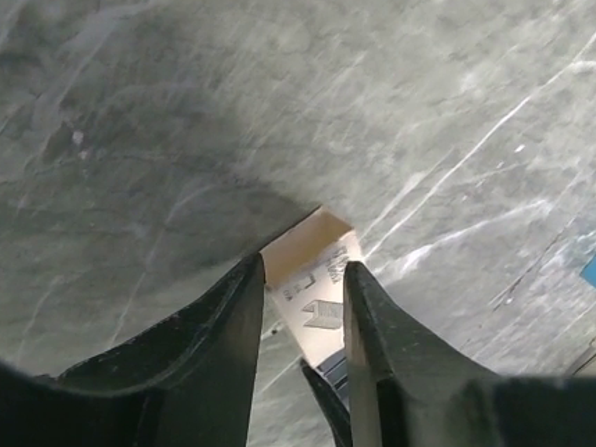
Depth-wise, which is further back, the point at (402, 135) or the point at (534, 225)?
Answer:
the point at (534, 225)
What's the depth to the point at (53, 150)?
Answer:
11.1 cm
From the camera, how far is the point at (560, 313)?
Answer:
38.1 cm
Tell me the distance between the camera and the point at (563, 217).
Answer:
27.4 cm
In this picture, how far from the camera is the point at (421, 199)?
Answer:
19.3 cm
distance from camera to the point at (31, 49)?
Answer:
9.7 cm
The point at (402, 135) from the point at (31, 49), distance?
Answer:
10.5 cm
